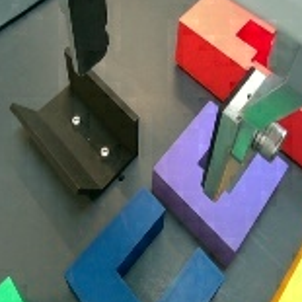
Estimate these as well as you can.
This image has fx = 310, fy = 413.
[request] Are the camera and the black fixture at 78,137 less than 77 cm apart? Yes or no?
[reply] Yes
[request] Depth check: is the spot at pixel 16,291 in front of the spot at pixel 118,34 from the camera's point of view? Yes or no?
[reply] Yes
[request] distance from camera to the spot at pixel 135,16?
[reply] 47.5 cm
